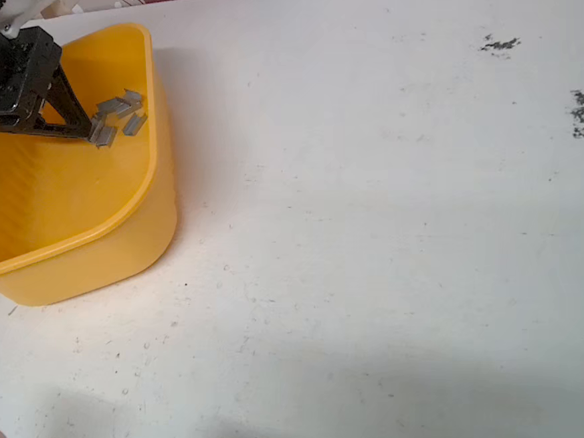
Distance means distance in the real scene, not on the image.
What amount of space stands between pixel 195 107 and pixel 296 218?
0.563ft

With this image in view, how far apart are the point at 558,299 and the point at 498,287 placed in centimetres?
2.9

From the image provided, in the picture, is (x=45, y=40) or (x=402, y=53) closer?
(x=45, y=40)

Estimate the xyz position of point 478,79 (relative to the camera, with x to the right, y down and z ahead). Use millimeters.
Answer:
(143, -102, 375)

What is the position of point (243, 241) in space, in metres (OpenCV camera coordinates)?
(-0.036, 0.015, 0.321)

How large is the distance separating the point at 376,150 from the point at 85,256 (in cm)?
21.9

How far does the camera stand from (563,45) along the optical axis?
14.98 inches

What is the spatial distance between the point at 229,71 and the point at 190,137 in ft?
0.29

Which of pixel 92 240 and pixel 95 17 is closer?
pixel 92 240

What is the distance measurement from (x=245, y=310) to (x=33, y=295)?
14.6cm

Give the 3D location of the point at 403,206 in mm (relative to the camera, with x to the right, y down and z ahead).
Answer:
(73, -7, 316)

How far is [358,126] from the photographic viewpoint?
14.52 inches

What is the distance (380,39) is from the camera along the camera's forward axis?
0.43 m

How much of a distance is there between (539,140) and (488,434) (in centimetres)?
19.2

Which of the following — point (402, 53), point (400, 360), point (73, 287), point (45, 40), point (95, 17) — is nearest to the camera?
point (400, 360)

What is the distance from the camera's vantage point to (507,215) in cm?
29.9

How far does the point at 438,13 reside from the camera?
436mm

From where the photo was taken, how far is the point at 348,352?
0.26 meters

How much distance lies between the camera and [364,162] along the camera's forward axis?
0.34m

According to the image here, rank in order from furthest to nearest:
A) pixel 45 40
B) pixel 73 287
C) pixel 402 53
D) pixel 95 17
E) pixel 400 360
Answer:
1. pixel 95 17
2. pixel 402 53
3. pixel 45 40
4. pixel 73 287
5. pixel 400 360

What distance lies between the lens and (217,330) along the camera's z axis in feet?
0.93

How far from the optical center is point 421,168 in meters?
0.33

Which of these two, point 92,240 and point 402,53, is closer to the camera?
point 92,240
